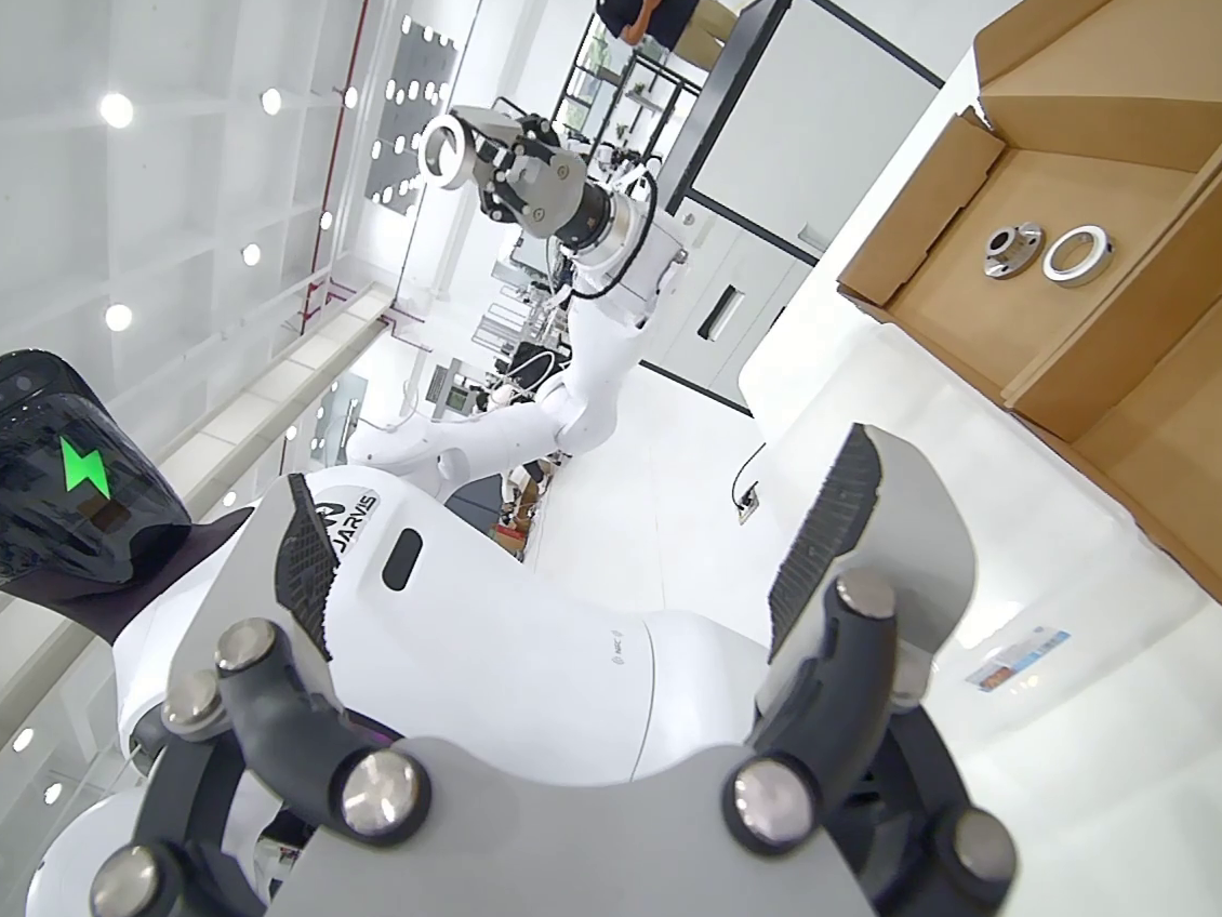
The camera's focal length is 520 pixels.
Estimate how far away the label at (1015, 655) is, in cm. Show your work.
Real size ≈ 6.7 cm
Edges: (974, 684), (1055, 629)
Size in the image = √((1055 - 974)² + (684 - 629)²) = 98 px
Depth = focal length · real size / size in the image = 520 · 6.7 / 98 = 35.6 cm
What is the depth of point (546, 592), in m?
0.529
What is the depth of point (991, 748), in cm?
33.0
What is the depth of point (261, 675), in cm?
7.5
